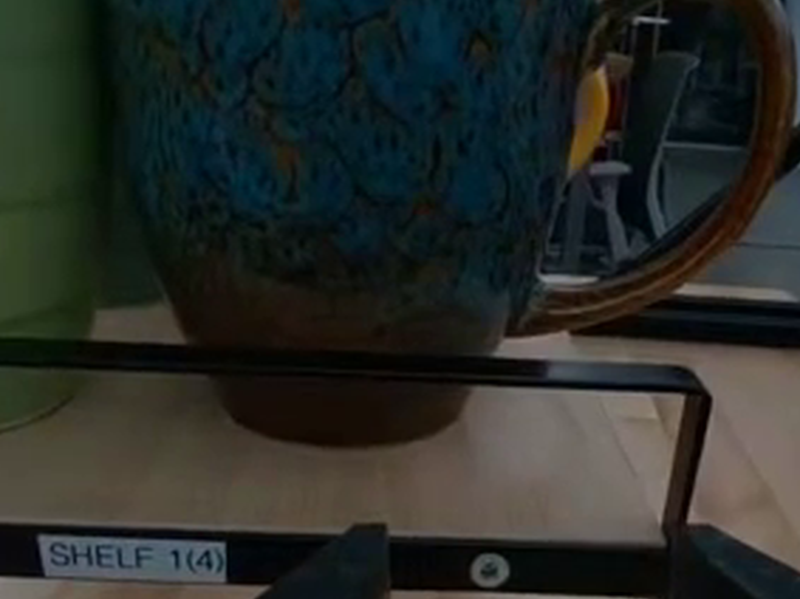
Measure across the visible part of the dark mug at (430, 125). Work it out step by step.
Actual size ≈ 13.3 cm
Opposite edges: (120, 125), (790, 125)
Apparent size = 790 − 120 = 670 px
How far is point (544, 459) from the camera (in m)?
0.201
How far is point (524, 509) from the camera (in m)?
0.180
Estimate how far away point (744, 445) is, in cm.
57.6
